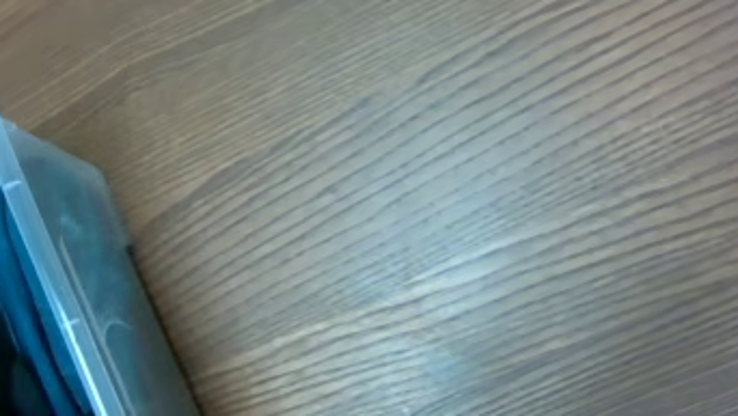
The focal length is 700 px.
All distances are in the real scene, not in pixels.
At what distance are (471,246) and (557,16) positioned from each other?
0.497 feet

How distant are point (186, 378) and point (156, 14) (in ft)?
0.848

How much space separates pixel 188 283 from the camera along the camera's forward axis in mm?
467

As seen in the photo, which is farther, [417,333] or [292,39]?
[292,39]

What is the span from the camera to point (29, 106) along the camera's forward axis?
1.663 feet

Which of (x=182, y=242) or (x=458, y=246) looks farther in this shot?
(x=182, y=242)

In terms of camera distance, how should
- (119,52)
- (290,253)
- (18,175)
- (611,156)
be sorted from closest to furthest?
(18,175) < (611,156) < (290,253) < (119,52)

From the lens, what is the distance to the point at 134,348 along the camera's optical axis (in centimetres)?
40.4

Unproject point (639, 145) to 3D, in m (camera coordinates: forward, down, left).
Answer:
(0.425, -0.036, -0.158)

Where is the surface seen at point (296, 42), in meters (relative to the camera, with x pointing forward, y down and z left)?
(0.473, -0.112, 0.049)

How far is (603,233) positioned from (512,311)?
7.0cm

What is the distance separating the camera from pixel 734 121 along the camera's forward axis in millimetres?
416

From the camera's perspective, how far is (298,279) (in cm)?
45.3

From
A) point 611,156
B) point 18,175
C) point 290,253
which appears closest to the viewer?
point 18,175

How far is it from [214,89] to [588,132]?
245 millimetres

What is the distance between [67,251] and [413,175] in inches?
8.31

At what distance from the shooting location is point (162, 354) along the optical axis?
1.443 ft

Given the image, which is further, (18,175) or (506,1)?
(506,1)

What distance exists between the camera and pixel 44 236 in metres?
0.348

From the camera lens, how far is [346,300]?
0.446m

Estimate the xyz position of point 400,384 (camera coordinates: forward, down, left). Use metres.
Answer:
(0.433, 0.109, -0.019)

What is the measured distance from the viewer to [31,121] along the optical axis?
505mm

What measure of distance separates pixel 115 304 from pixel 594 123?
0.306m
